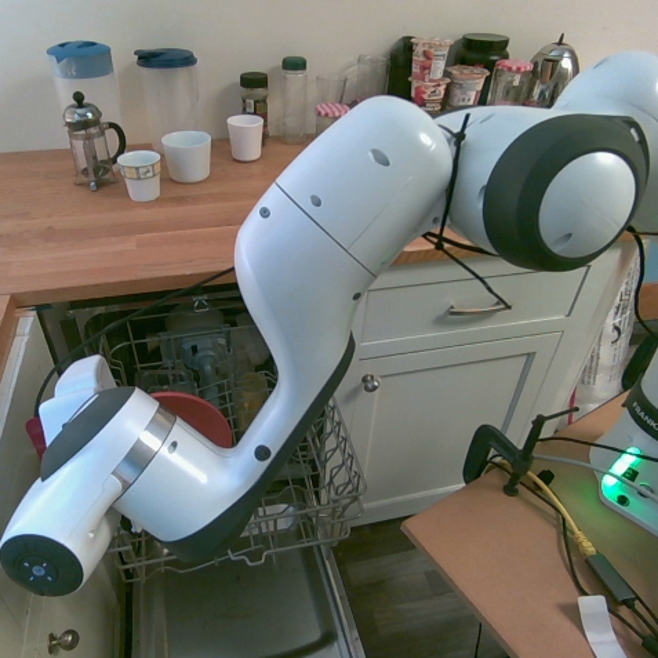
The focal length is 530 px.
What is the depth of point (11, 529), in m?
0.431
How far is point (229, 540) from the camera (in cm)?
46.6
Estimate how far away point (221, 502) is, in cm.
45.7
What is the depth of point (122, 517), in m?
0.599
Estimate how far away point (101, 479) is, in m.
0.433
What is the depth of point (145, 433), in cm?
44.7
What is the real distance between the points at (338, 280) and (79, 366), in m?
0.374
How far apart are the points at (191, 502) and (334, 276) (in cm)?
23.6
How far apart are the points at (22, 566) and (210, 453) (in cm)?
17.2
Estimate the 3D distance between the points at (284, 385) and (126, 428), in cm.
14.0
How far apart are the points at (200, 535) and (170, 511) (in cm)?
3.5
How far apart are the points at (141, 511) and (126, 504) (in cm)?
1.4
